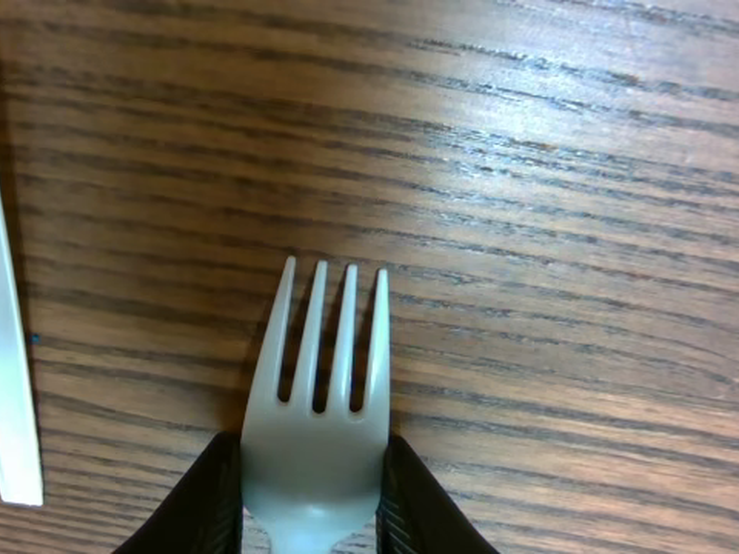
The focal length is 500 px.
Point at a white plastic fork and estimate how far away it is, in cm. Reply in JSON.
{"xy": [310, 453], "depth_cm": 8.8}
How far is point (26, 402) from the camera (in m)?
0.098
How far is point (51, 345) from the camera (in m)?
0.096
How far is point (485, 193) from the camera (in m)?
0.081
